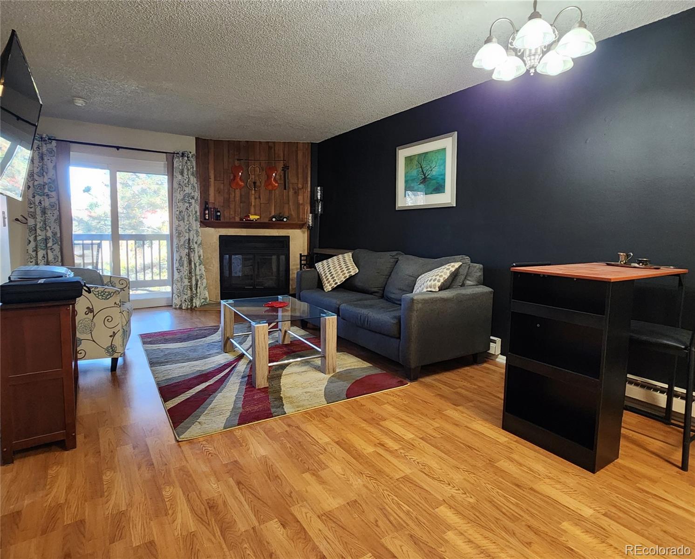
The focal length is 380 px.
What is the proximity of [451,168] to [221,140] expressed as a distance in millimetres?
3669

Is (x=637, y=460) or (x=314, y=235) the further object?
(x=314, y=235)

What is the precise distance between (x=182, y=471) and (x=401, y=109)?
12.8 ft

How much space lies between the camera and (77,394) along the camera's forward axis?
2.56 metres

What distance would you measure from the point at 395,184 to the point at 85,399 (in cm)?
354

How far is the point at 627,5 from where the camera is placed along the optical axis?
2195 millimetres

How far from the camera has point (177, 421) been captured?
7.22 ft

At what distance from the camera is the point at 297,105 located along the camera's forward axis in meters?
4.14

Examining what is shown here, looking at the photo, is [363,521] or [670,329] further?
[670,329]

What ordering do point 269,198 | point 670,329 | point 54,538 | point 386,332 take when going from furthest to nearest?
point 269,198, point 386,332, point 670,329, point 54,538

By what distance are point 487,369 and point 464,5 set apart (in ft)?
8.51

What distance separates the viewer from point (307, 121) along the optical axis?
473cm

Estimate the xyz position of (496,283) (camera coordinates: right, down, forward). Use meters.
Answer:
(1.33, 0.04, 3.37)

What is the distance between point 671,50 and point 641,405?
7.27 feet

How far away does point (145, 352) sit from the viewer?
11.3ft

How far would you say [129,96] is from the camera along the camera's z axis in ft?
12.6

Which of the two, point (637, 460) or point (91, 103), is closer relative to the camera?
point (637, 460)

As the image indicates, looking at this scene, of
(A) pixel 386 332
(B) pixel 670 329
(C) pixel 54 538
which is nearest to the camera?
(C) pixel 54 538

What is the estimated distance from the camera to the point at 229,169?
18.9 ft

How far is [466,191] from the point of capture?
3.58m

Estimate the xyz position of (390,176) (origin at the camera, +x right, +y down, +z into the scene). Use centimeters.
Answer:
(51, -122, 450)

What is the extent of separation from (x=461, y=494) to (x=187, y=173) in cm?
530

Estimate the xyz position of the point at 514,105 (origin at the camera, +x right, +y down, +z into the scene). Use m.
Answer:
(1.40, -1.45, 3.16)
